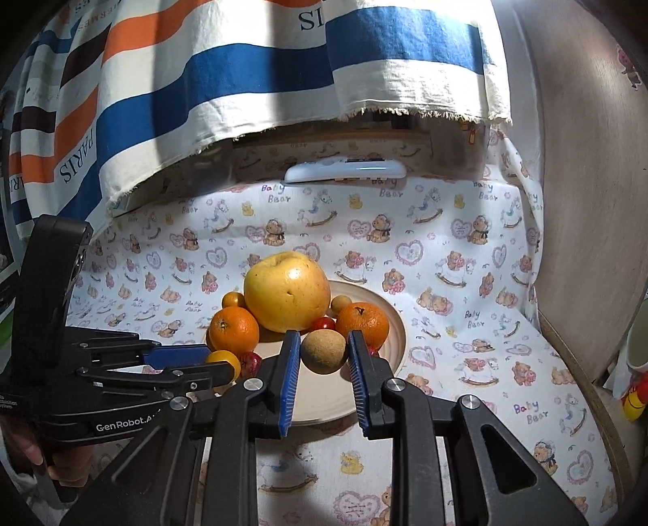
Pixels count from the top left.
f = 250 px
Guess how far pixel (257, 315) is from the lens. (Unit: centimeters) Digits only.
22.9
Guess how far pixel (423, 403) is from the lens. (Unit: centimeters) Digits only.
6.7
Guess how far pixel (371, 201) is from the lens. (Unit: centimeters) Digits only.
27.7
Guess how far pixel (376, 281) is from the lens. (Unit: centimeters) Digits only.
32.0
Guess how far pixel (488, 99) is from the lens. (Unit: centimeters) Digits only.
15.5
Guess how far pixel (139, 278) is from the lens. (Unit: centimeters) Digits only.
36.0
